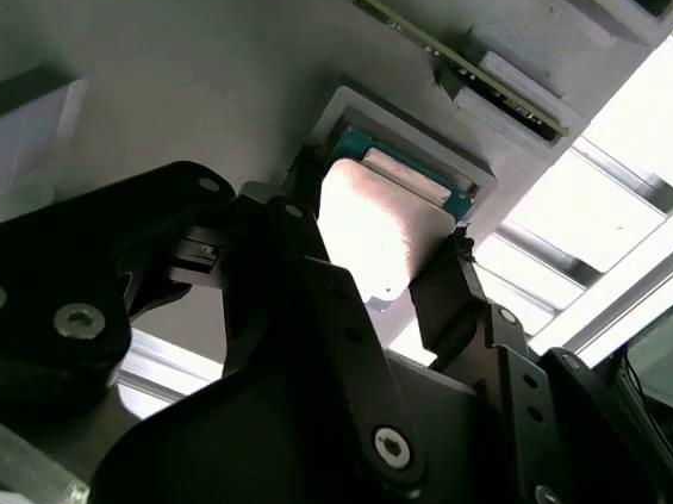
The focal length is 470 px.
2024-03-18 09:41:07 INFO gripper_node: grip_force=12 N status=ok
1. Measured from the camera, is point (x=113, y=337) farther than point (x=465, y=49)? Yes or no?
No.
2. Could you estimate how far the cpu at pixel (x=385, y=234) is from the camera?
14.3 cm.
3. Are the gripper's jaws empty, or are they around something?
The jaws are closed around a flat, shiny piece.
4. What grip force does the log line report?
12 N
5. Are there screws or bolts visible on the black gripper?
Yes, several.
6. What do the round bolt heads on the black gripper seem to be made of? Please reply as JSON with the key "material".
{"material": "metal"}
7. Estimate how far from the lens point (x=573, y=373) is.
10.4 cm.
